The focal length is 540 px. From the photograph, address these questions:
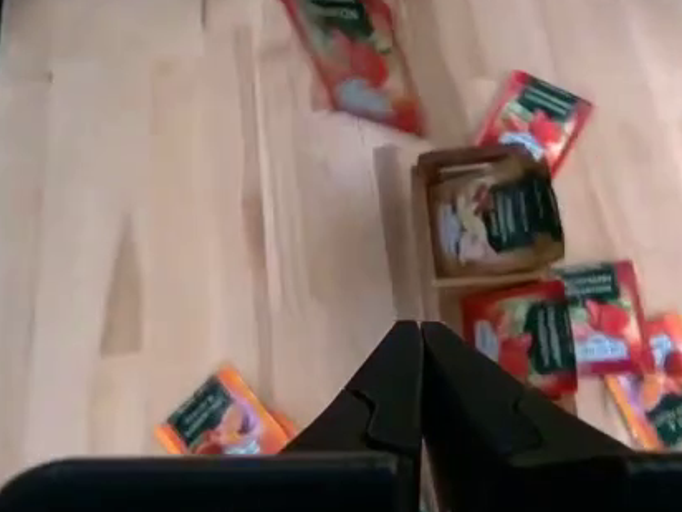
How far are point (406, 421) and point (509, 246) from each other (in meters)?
0.269

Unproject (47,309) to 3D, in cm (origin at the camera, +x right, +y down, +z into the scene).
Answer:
(-21.8, 3.9, 41.4)

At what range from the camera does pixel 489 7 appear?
440 mm

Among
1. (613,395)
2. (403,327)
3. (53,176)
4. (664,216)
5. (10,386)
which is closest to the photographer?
(403,327)

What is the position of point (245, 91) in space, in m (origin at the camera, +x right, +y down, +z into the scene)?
(-0.077, -0.135, 0.446)

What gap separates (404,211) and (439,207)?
0.155ft

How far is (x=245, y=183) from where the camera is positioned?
422 mm

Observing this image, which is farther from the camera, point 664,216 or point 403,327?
point 664,216

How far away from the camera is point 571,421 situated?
6.4 centimetres

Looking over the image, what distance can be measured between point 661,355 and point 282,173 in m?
0.297

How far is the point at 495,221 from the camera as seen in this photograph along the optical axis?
32.2cm

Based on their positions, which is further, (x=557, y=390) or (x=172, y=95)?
(x=172, y=95)

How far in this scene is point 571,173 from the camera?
0.388 meters

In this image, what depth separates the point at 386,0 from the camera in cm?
45.5

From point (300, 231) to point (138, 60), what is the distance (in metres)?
0.218

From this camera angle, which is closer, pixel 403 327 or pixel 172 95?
pixel 403 327

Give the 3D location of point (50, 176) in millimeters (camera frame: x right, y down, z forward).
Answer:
(-233, -64, 448)

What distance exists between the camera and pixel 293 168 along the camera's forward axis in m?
0.420

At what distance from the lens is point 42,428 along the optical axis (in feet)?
1.271

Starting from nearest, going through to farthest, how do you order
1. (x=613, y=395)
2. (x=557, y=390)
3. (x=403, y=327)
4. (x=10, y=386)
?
(x=403, y=327)
(x=557, y=390)
(x=613, y=395)
(x=10, y=386)

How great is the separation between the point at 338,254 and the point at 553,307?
156 mm

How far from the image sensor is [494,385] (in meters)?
0.074

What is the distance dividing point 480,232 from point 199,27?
1.030 feet
